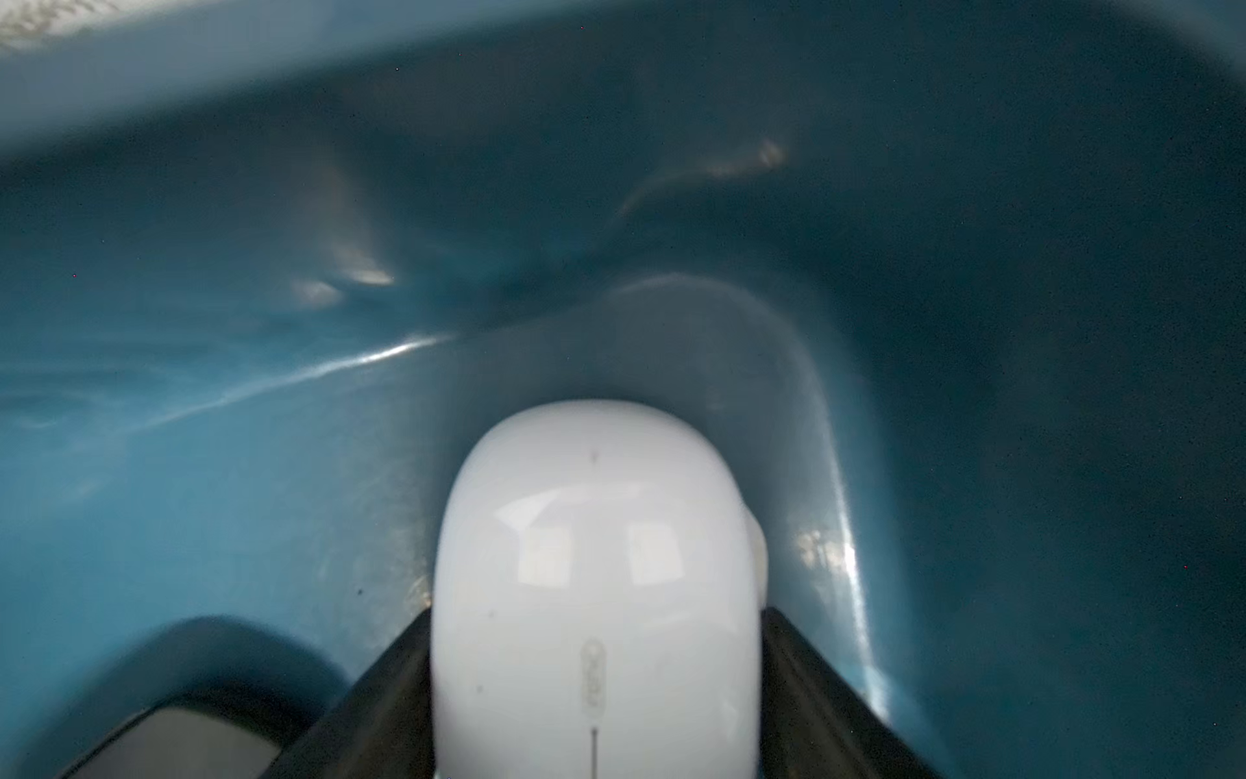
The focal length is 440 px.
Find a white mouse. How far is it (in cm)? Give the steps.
Location: (599, 588)
Endpoints: (433, 590), (764, 590)
Apparent span = 764 - 433 = 331 px
True span ~ 5.7 cm
Distance from the camera = focal length * true span / apparent span = 440 * 5.7 / 331 = 7.6 cm
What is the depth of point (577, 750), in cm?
6.7
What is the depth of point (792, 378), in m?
0.098
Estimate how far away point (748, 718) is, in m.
0.072
